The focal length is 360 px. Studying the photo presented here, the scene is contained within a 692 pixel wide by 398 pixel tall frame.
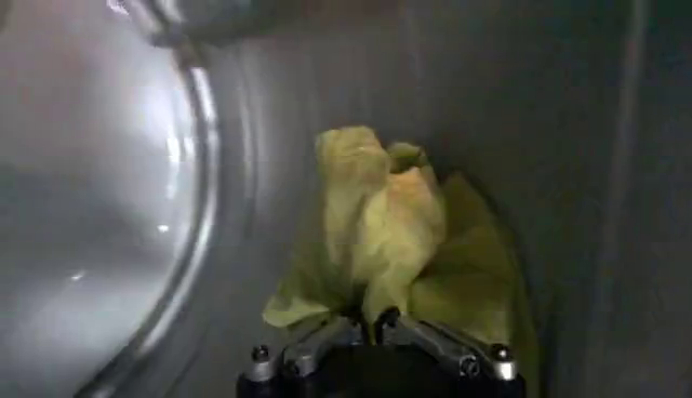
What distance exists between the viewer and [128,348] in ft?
1.512

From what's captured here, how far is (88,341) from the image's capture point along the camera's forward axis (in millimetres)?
440

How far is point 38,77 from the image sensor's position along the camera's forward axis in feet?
1.247

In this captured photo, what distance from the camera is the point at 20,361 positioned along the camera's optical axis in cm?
40.4

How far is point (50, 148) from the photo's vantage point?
1.309ft

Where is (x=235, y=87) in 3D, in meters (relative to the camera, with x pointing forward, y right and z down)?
(0.455, -0.143, -0.149)

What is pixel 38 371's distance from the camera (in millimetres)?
412

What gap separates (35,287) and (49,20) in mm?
295

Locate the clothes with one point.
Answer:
(389, 223)

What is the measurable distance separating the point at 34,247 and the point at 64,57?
215mm

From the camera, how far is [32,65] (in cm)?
37.5

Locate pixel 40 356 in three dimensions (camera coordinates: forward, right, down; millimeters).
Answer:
(414, -357, 178)

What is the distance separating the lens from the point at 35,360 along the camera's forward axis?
41.1 centimetres
